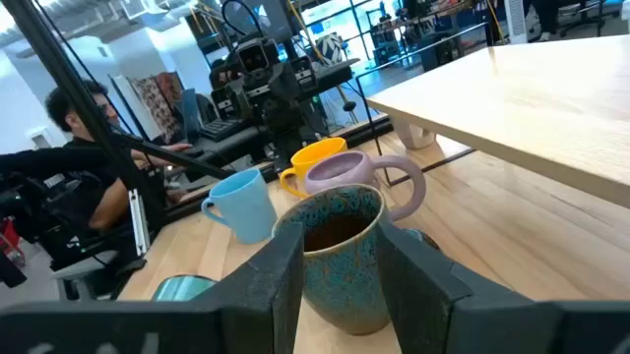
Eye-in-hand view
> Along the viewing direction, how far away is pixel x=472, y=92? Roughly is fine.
30 cm
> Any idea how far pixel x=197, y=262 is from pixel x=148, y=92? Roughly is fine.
332 cm
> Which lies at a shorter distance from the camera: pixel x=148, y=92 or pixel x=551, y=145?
pixel x=551, y=145
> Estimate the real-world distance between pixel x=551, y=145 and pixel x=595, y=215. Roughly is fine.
20 cm
